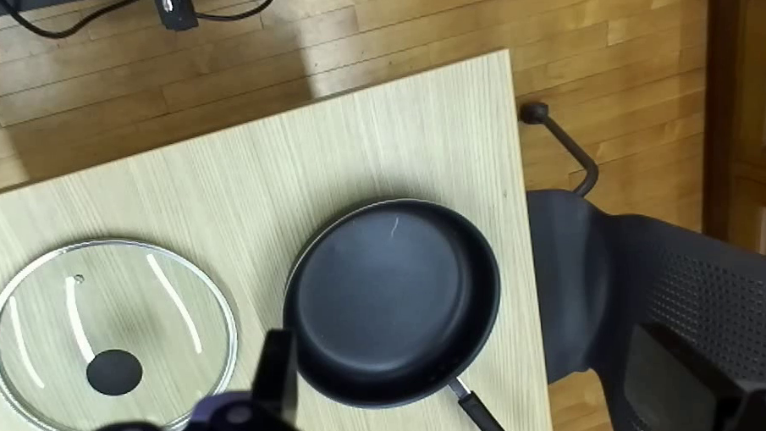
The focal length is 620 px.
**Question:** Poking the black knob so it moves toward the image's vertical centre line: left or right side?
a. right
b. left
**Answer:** b

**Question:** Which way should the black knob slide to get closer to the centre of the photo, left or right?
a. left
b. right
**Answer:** b

